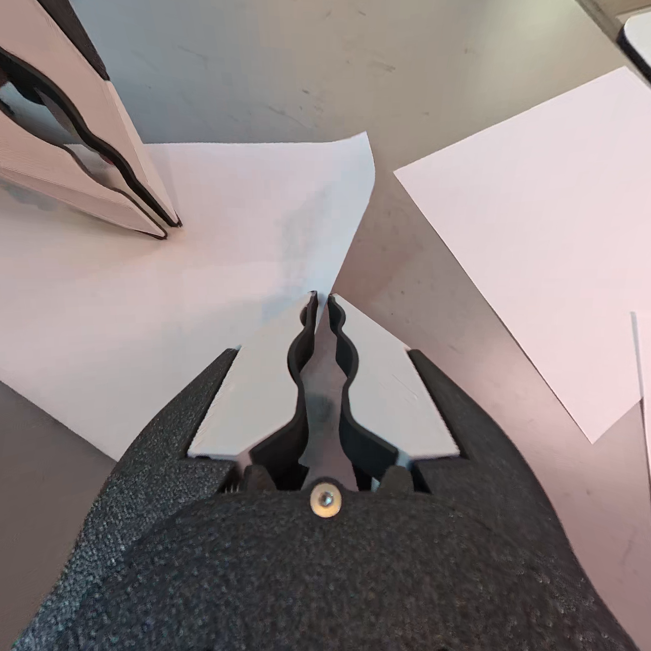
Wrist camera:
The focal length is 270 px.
> Which is the more faraway one, the surface at [450, 313] or the surface at [530, 185]?
surface at [530, 185]
> Guess how far the surface at [366, 505] is from the lens. Report lengths in cm. Leave out the unit.
5.1
> how far away is the surface at [52, 265] from the surface at [138, 344]
Report lengths in cm. Leave out the unit.
6.7
> Let me check the distance from the surface at [623, 32] to the surface at [530, 185]. Report lengths in cm. Leave out the unit.
24.0
> the depth at the surface at [623, 32], in cm? Leave out the unit.
27.3
> What's the range from the camera to the surface at [52, 265], in cm? Leave out the unit.
15.2
> How far into the scene is the surface at [138, 344], counting from the camera, in cm? Leave out the unit.
14.8
